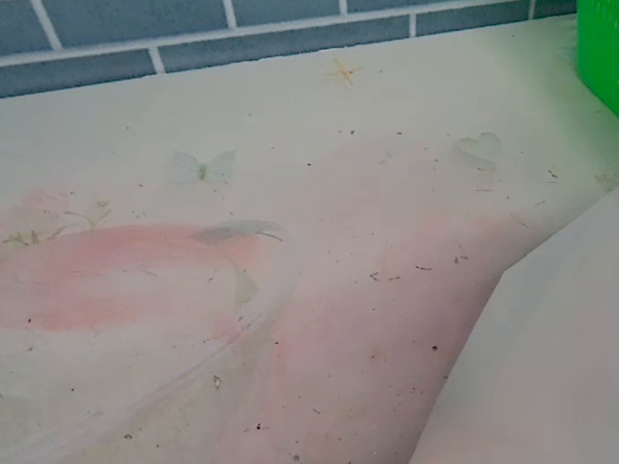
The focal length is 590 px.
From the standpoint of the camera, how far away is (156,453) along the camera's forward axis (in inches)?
12.27

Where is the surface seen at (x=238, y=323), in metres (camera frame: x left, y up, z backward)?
(0.037, -0.050, -0.360)

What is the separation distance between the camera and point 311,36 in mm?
582

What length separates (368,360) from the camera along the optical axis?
1.087 feet

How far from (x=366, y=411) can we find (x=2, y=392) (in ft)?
0.585

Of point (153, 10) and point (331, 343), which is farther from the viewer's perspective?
point (153, 10)

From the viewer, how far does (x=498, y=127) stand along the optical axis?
18.15 inches

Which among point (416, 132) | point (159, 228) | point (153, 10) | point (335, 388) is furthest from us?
point (153, 10)

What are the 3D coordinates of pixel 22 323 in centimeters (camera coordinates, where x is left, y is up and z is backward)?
(14.5, -5.0, -37.8)

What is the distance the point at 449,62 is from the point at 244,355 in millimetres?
304

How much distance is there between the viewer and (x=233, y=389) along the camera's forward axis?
330 millimetres

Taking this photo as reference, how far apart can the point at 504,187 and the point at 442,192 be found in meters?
0.045

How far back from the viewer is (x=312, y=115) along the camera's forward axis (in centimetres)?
48.5

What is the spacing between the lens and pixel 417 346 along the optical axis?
33.3 centimetres

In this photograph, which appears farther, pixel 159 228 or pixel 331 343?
pixel 159 228

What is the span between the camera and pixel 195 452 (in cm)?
30.8

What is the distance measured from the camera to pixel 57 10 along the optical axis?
0.538 m

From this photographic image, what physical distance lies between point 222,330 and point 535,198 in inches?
8.68

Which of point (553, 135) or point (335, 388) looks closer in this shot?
point (335, 388)

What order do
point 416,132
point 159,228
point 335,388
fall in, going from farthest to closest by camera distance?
point 416,132, point 159,228, point 335,388

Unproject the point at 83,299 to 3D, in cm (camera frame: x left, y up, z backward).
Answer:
(11.8, -3.9, -38.5)

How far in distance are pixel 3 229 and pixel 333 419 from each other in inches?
9.15

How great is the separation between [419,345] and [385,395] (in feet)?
0.119
